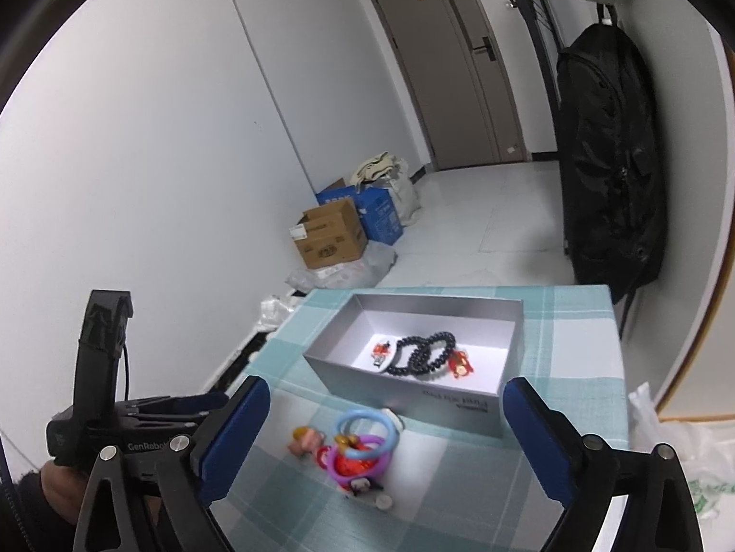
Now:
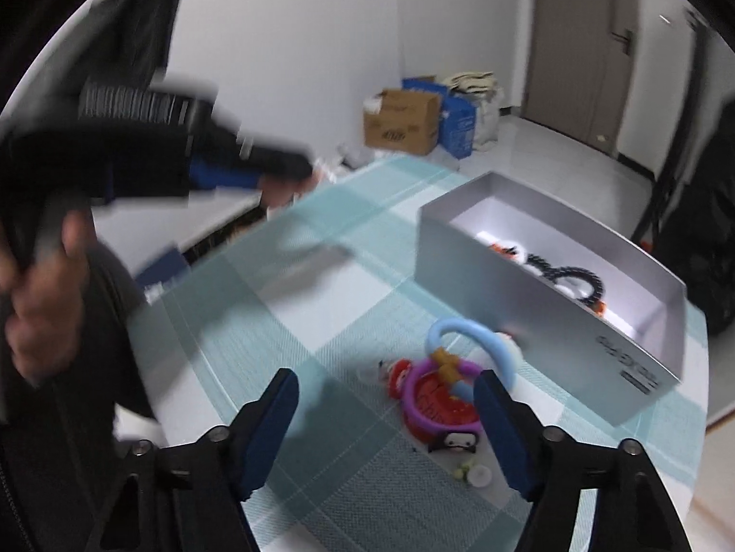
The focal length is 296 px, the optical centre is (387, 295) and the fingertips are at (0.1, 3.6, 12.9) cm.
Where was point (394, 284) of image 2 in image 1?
[319, 401]
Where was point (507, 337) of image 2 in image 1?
[387, 410]
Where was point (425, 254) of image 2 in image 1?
[325, 378]
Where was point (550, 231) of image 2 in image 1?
[412, 316]
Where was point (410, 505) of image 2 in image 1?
[351, 531]
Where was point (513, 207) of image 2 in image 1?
[381, 311]
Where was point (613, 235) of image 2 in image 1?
[456, 299]
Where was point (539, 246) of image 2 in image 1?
[410, 329]
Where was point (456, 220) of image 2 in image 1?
[337, 347]
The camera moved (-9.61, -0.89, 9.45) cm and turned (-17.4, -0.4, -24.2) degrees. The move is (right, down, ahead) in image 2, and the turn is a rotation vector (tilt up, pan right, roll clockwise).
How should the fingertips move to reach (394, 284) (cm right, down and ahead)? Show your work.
In image 1: (319, 401)
Lens distortion: too large to triangulate
Depth by eye ≈ 21.7 cm
Right of the camera = (x − centre x) × depth ÷ focal length = (394 − 387) × 21.7 ÷ 296 = 0.5 cm
Down from the camera = (y − centre y) × depth ÷ focal length = (284 − 295) × 21.7 ÷ 296 = -0.8 cm
Offset = (right, down, depth) − fingertips = (0.5, -0.8, 21.7) − (0.1, 3.6, 12.9) = (0.4, -4.4, 8.8) cm
If I closed now, would that point be between the fingertips? no
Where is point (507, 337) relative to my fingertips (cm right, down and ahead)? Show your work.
In image 1: (387, 410)
Lens distortion: too large to triangulate
Depth by eye ≈ 16.8 cm
Right of the camera ≈ 7.3 cm
Down from the camera ≈ 2.6 cm
Offset = (right, down, depth) − fingertips = (7.3, 2.6, 16.8) − (0.1, 3.6, 12.9) = (7.2, -1.0, 3.9) cm
If I closed now, would that point be between the fingertips? no
